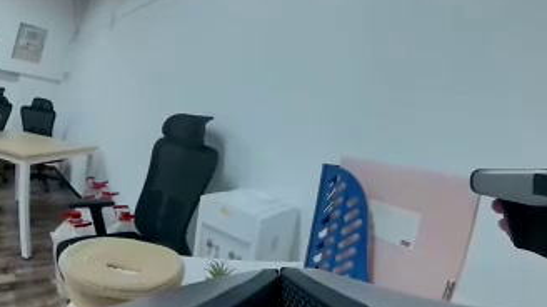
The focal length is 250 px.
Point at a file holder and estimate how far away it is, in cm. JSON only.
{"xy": [336, 219], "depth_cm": 44.2}
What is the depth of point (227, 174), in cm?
132.1
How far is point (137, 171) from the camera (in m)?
1.835
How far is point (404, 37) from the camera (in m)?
0.901
